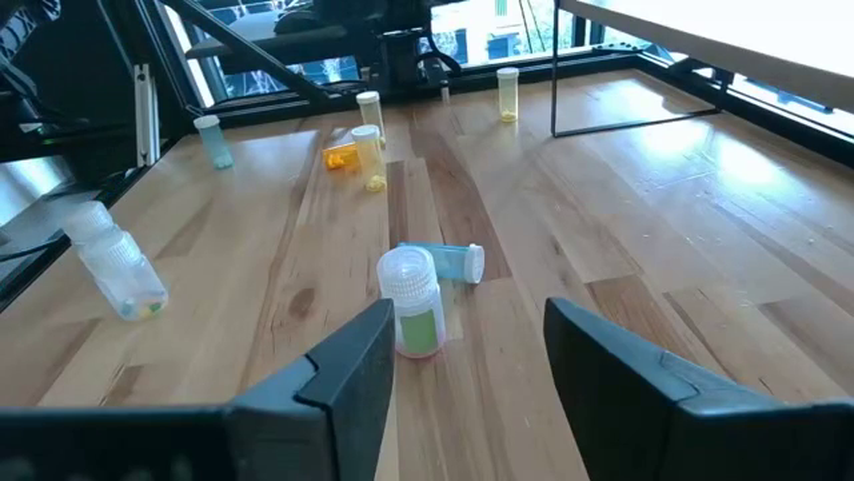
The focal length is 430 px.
**Question:** Wedging a spacer between the pale yellow bottle located at (366, 134) and the light blue bottle located at (215, 144), should it be placed just right or left of the light blue bottle located at (215, 144) in the image?
**Answer:** right

**Question:** Consider two claims. First: the pale yellow bottle located at (366, 134) is farther from the lens than the white cap located at (404, 266). Second: the white cap located at (404, 266) is farther from the lens than the pale yellow bottle located at (366, 134). Which one is wrong, the first claim or the second claim?
**Answer:** the second claim

**Question:** From the camera's view, does putting your hand on the right side of the light blue bottle located at (215, 144) and pushing move the light blue bottle located at (215, 144) toward the pale yellow bottle located at (366, 134)?
**Answer:** no

**Question:** Moving straight from the camera at a steady speed, which of the light blue bottle located at (215, 144) or the white cap located at (404, 266) would be reached later?
**Answer:** the light blue bottle

